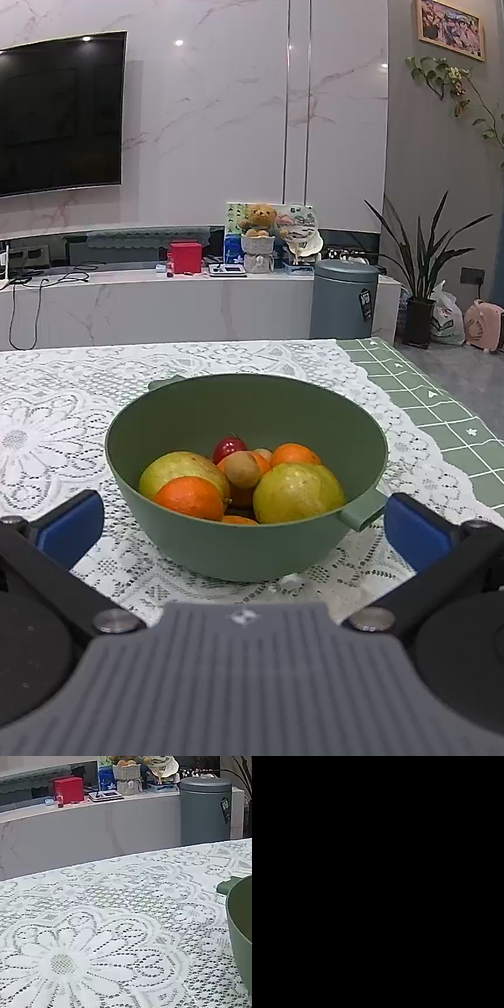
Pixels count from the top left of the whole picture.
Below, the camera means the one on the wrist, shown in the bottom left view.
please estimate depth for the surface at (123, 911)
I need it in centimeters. 46.2 centimeters.
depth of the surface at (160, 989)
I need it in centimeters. 32.1 centimeters.
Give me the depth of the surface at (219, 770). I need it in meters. 2.038 meters.
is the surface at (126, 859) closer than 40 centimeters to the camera No.
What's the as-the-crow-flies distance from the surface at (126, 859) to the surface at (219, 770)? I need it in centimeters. 165.3 centimeters.
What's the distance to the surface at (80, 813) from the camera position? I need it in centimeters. 163.5 centimeters.
